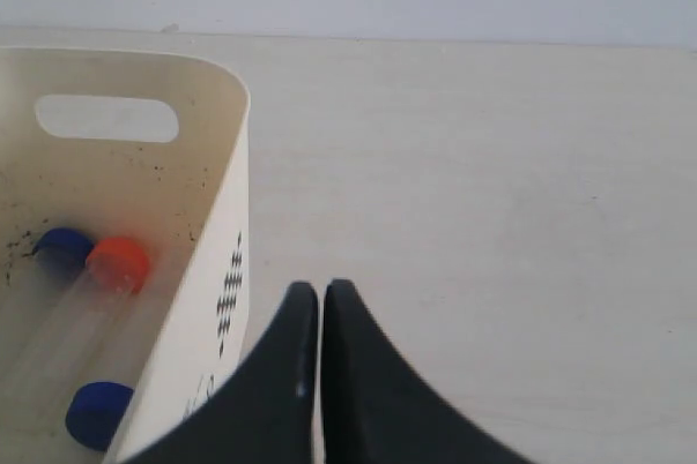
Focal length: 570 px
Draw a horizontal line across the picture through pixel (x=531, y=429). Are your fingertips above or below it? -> above
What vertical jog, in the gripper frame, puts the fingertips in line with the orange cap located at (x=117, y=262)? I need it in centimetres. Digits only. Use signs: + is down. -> +9.7
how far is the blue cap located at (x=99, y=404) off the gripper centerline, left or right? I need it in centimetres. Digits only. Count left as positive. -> +10.0
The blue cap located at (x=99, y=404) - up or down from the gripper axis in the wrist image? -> down
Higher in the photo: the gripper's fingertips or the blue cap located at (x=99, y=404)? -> the gripper's fingertips
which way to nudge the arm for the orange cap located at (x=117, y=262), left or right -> left
